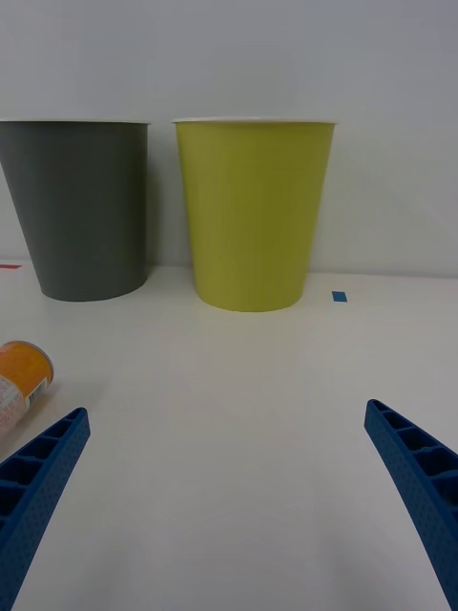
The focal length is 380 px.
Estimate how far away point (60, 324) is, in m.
0.459
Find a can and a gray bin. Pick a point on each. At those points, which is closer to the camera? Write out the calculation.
Can: pixel (23, 372), depth ≈ 29.1 cm
Gray bin: pixel (81, 206), depth ≈ 46.0 cm
Depths: 29.1 < 46.0
Closer: can
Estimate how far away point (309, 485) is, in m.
0.249
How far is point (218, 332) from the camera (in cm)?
44.4
